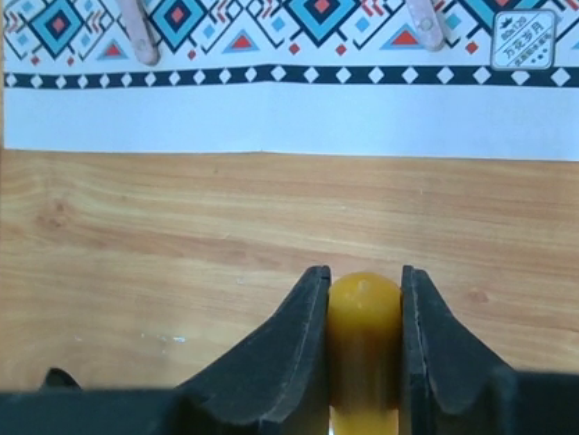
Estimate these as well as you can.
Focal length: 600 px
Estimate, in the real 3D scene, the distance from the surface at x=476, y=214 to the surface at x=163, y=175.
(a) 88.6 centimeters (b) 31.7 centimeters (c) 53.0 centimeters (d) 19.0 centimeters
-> d
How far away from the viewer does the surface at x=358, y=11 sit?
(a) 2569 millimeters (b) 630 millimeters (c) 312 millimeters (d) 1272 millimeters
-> c
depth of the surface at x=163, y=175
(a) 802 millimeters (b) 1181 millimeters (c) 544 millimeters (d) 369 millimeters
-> d
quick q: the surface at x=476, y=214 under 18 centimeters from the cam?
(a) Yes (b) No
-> b
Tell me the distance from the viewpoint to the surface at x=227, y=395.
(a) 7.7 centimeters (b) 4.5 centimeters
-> a
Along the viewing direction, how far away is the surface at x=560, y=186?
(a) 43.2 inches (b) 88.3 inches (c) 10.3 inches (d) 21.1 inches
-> c
